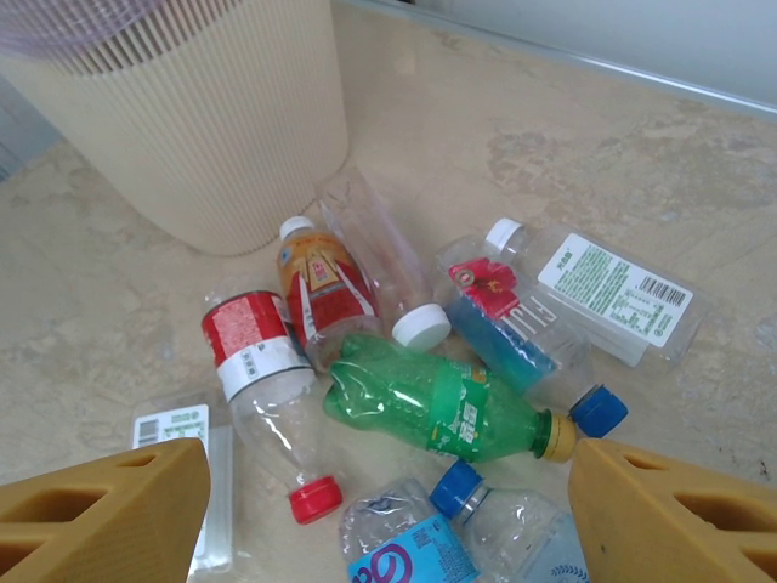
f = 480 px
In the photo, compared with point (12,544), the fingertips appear higher.
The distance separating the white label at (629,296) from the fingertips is 11.5 inches.
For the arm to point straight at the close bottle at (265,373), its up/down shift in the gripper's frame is 4.6 inches down.
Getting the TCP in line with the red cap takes 1.7 inches to the left and 6.8 inches down.
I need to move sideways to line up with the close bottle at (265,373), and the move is 3.2 inches to the left.
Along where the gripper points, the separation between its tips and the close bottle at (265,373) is 7.2 inches.
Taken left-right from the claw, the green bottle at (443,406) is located 1.3 inches to the right.
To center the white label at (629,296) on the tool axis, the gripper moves 6.5 inches to the right and 3.2 inches down.
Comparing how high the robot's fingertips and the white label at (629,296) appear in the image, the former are lower.
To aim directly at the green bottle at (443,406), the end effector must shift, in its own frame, down.
